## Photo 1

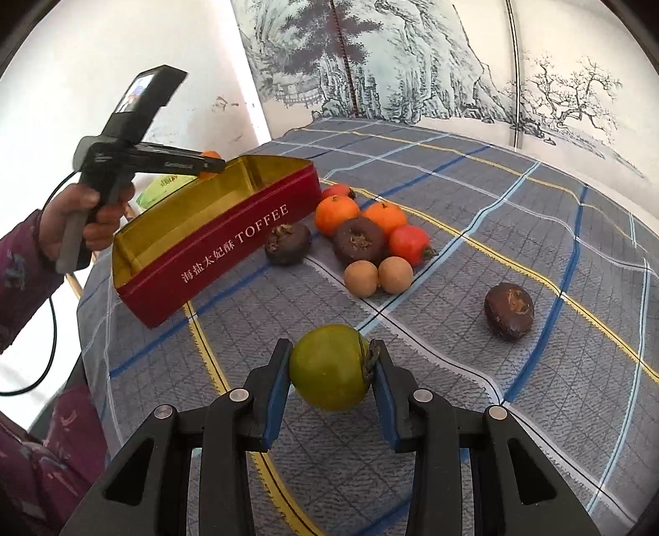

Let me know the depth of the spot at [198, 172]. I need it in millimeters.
222
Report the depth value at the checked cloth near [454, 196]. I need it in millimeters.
259
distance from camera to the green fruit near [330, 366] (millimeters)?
95
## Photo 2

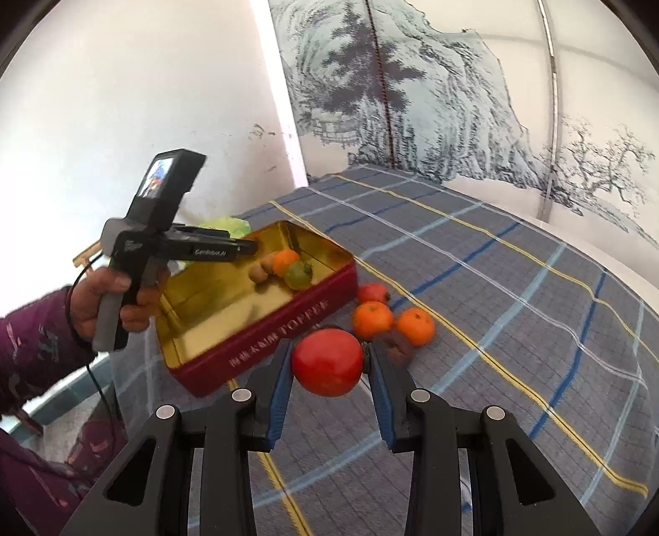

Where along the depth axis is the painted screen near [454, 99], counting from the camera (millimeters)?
511
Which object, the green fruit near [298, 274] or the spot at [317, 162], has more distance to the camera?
spot at [317, 162]
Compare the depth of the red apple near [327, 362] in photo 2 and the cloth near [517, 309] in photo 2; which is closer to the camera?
red apple
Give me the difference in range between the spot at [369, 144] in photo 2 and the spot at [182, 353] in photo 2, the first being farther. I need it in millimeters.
533
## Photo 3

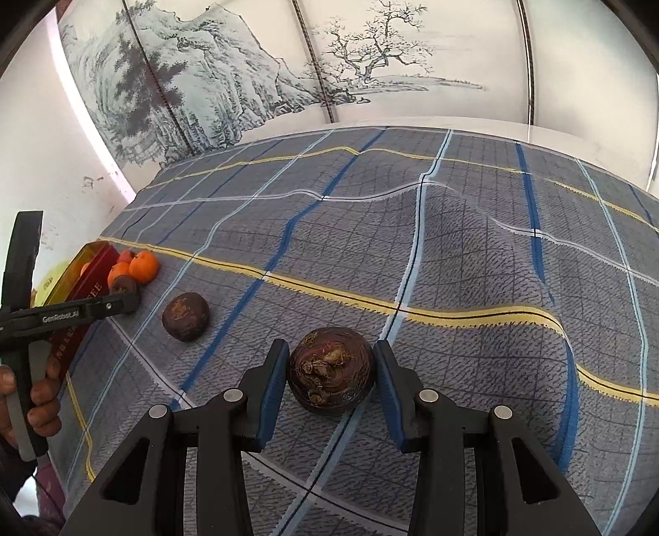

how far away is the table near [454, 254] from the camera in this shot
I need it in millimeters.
143
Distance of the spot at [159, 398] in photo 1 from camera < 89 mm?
no
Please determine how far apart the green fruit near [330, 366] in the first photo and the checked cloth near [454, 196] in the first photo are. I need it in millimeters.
247
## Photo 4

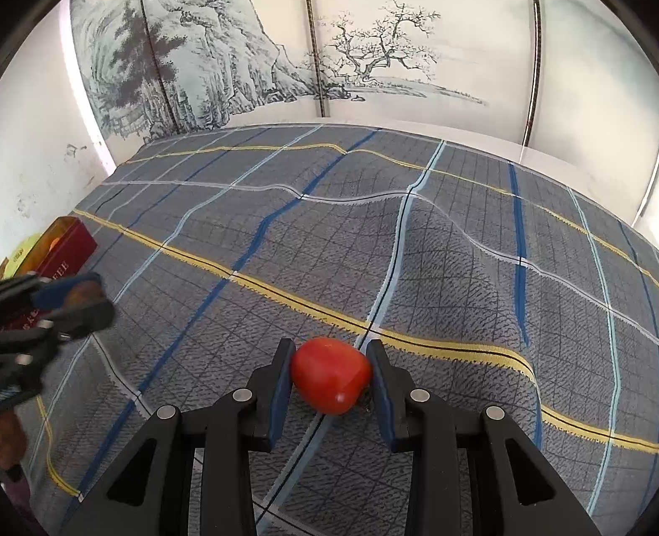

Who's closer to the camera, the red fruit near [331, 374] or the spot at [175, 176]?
red fruit near [331, 374]
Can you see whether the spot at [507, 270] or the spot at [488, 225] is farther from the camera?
spot at [488, 225]
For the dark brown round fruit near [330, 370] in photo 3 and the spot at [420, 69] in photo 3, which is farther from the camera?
spot at [420, 69] in photo 3
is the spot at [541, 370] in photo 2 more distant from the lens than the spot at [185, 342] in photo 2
no
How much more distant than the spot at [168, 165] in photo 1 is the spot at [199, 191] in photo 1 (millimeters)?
148
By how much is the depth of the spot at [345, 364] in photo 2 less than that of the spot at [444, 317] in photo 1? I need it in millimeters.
49
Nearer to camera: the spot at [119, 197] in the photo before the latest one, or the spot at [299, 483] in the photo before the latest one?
spot at [299, 483] in the photo before the latest one
